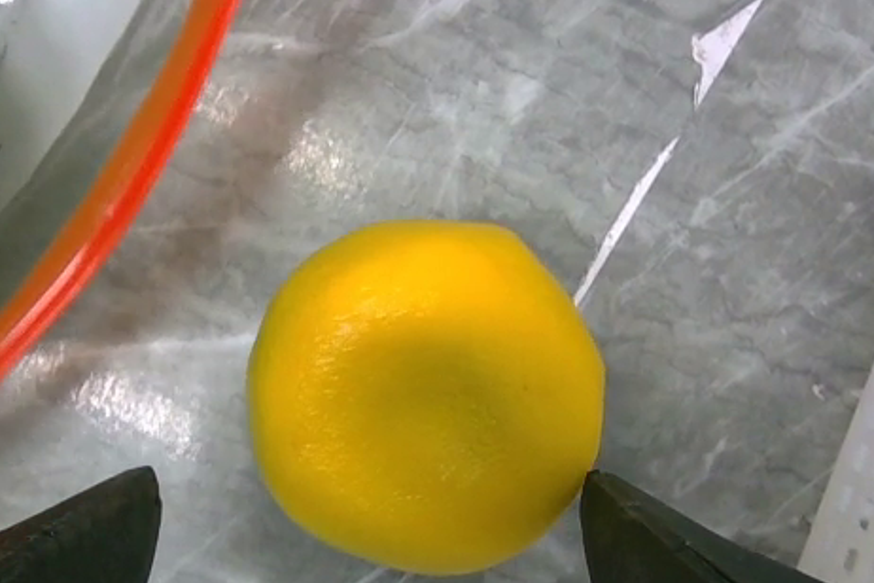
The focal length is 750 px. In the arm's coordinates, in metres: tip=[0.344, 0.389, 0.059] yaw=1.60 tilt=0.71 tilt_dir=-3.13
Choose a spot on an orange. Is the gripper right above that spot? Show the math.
Orange: pixel (426, 392)
Spot straight below the gripper: (366, 489)
Error right in the image ~ 0.013 m
Error up in the image ~ 0.019 m
Image right, in the arm's axes = (cos(yaw), sin(yaw)) = (cos(1.60), sin(1.60)) = (-0.029, 1.000)
Image up, in the arm's axes = (-sin(yaw), cos(yaw)) = (-1.000, -0.029)
Move = error right * image right + error up * image up = 0.013 * (-0.029, 1.000) + 0.019 * (-1.000, -0.029) = (-0.019, 0.012) m
New position = tip + move = (0.344, 0.389) + (-0.019, 0.012) = (0.325, 0.401) m
Length of the move = sqrt((-0.019)**2 + 0.012**2) = 0.022 m
Lined up (within 0.02 m)? 0.022 >= 0.02, so no
